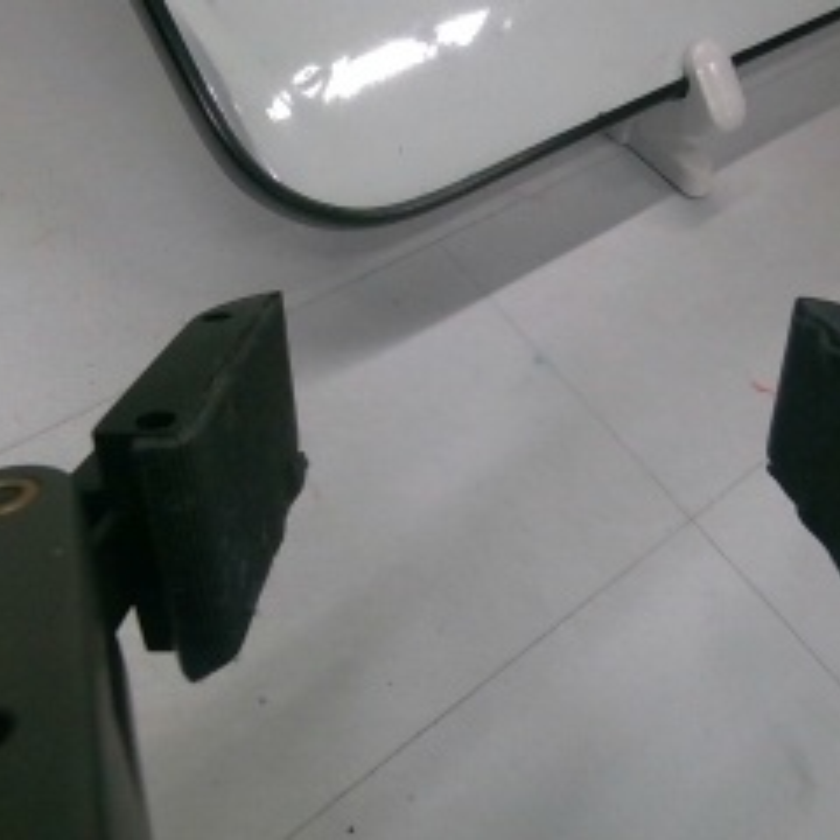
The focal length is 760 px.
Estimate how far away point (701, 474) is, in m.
0.168
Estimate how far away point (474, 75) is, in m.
0.160
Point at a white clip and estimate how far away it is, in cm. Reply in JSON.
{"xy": [666, 134], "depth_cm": 20.3}
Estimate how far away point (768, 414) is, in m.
0.178
